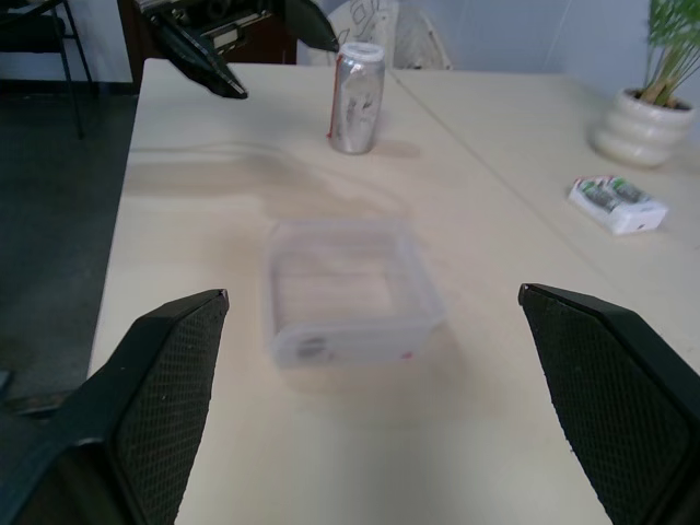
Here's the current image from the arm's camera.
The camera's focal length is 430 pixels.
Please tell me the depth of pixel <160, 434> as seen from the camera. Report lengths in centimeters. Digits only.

6.5

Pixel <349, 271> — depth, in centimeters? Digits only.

35.4

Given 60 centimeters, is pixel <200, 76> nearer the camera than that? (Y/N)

Y

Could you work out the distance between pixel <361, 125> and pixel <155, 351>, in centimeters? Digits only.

46.1

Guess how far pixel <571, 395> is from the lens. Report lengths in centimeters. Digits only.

8.2

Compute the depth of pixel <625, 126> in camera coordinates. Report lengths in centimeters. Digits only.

58.2

